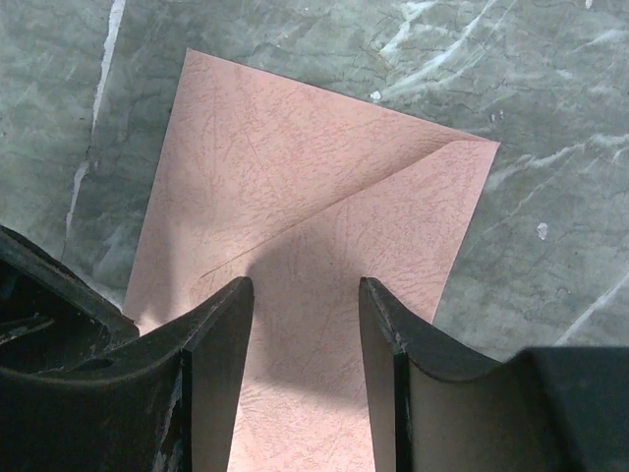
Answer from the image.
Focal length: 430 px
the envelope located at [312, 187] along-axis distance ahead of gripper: 0.027 m
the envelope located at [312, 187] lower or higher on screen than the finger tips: higher
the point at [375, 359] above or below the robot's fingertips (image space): below
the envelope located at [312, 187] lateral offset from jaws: right by 0.002 m
